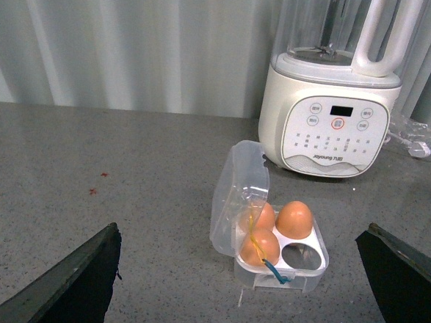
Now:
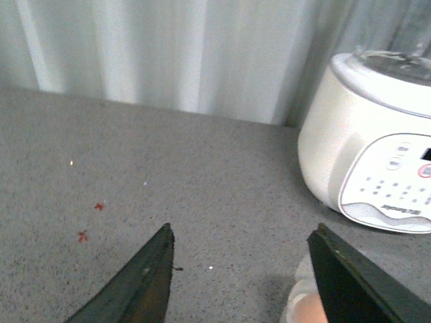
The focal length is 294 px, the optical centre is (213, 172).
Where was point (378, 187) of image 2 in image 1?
[306, 141]
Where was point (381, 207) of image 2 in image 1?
[313, 157]
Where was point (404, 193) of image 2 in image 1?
[326, 143]
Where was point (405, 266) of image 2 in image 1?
[337, 201]
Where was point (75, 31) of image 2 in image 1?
[82, 54]
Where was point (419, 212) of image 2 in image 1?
[341, 158]
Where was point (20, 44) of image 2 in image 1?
[40, 68]
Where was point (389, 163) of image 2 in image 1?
[309, 120]
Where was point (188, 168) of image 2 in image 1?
[173, 149]
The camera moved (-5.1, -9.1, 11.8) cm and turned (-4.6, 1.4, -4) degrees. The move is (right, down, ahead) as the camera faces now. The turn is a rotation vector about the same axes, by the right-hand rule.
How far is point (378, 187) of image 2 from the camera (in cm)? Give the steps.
Match in image 1: (306, 141)
Lens distortion: small
With the camera's turn undone = (306, 141) rotated by (4.6, -1.4, 4) degrees = (302, 124)
Disparity in x = 302 - 378 = -76 px
Pixels from centre = 302 - 213 = 89 px
Depth = (focal length * move right - pixels from centre * move ahead) / disparity = (294 * (-5.1) - 89 * 11.8) / (-76) = (-1499.4 - 1050.2) / (-76) = -2549.6 / (-76) = 33.5 cm
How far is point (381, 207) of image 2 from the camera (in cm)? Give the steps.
Match in image 1: (313, 157)
Lens distortion: small
With the camera's turn undone = (313, 157) rotated by (4.6, -1.4, 4) degrees = (307, 140)
Disparity in x = 307 - 381 = -74 px
Pixels from centre = 307 - 213 = 94 px
Depth = (focal length * move right - pixels from centre * move ahead) / disparity = (294 * (-5.1) - 94 * 11.8) / (-74) = (-1499.4 - 1109.2) / (-74) = -2608.6 / (-74) = 35.3 cm
